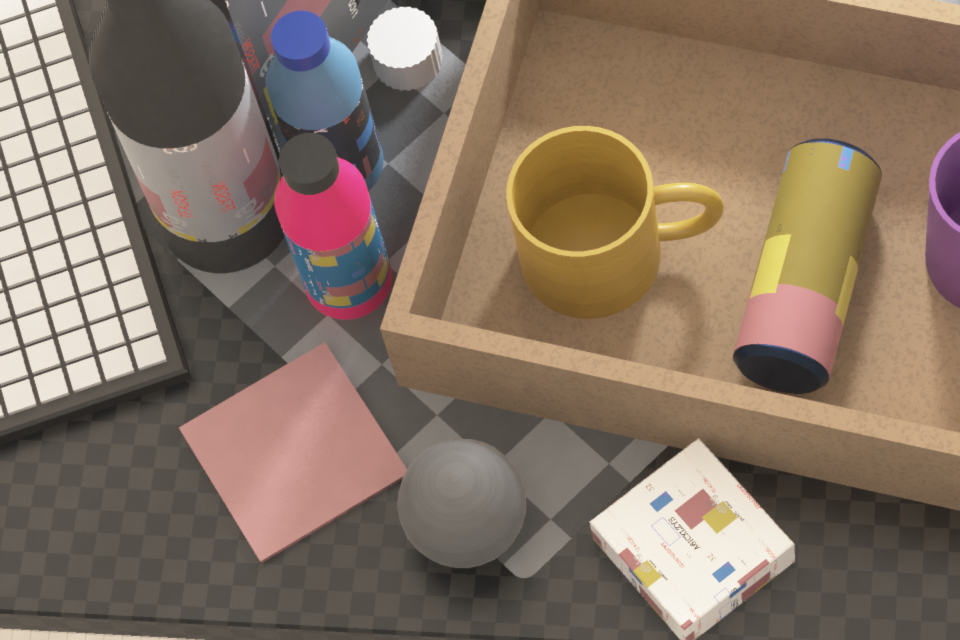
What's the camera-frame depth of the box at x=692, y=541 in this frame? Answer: In this image, the depth of the box at x=692, y=541 is roughly 159 cm.
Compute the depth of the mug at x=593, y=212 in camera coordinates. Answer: The mug at x=593, y=212 appears at a camera distance of 170 cm.
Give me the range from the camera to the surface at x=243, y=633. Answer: Relative to the camera, the surface at x=243, y=633 sits at a depth of 164 cm.
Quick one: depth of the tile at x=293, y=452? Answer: In camera coordinates, the tile at x=293, y=452 has a depth of 166 cm.
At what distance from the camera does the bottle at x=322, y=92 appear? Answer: The distance between the camera and the bottle at x=322, y=92 comes out to 163 cm.
